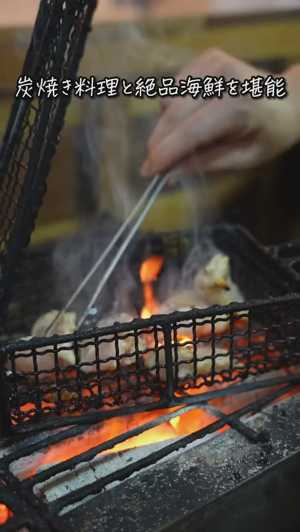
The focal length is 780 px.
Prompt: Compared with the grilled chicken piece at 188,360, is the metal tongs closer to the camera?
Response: nope

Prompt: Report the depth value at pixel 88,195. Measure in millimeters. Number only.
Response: 887

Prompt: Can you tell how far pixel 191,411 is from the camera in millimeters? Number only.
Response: 554

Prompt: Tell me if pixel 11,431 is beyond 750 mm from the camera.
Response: nope

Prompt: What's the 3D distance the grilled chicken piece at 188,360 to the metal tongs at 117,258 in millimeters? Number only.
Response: 125

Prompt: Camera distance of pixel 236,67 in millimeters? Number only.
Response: 664

